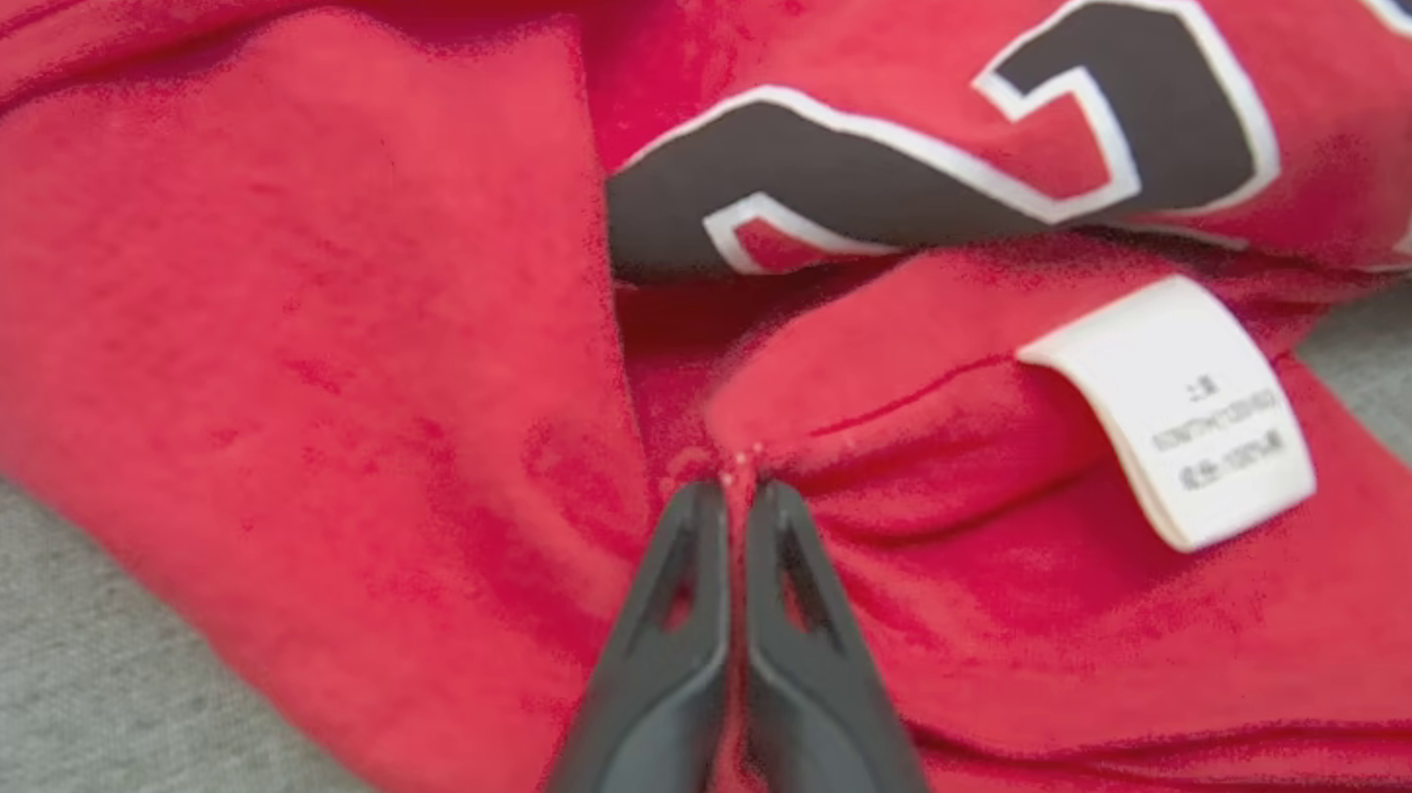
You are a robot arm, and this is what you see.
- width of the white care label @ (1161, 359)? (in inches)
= 1.2
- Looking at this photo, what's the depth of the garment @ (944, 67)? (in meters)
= 0.120
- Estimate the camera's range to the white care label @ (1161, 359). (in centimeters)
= 10.7
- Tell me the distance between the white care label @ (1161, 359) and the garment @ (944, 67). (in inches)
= 1.8
